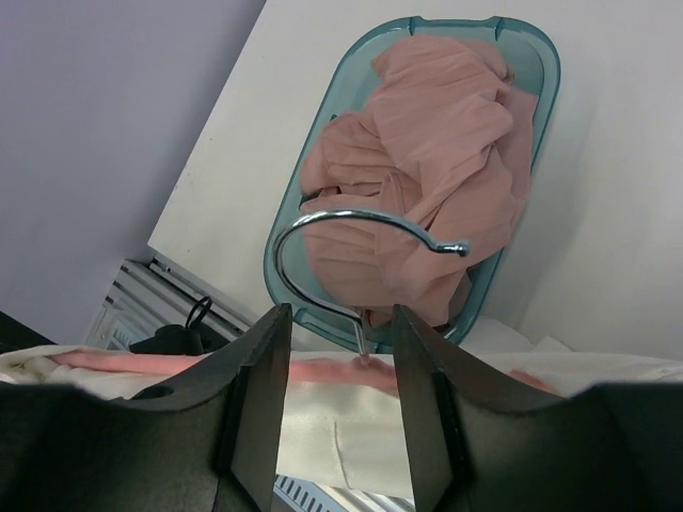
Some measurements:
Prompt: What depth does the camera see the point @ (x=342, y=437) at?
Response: Roughly 179mm from the viewpoint.

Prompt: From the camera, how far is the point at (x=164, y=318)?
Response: 649mm from the camera.

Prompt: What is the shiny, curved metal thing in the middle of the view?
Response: The hook of a clothes hanger

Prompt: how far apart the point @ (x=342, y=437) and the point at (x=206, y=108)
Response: 704mm

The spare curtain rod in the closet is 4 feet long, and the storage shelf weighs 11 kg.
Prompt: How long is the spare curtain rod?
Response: 4 feet

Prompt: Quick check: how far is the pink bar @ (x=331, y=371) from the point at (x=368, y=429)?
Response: My estimate is 32mm.

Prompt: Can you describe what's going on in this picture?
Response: A dark two-fingered gripper is positioned over a pink hanger with a shiny metal hook, with cream-coloured fabric draped on it. Beyond it, a teal container holding a crumpled pink cloth sits on a white table. Some metal framing and a black item with a looped cable are visible at the lower left.

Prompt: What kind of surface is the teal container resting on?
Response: A plain white tabletop

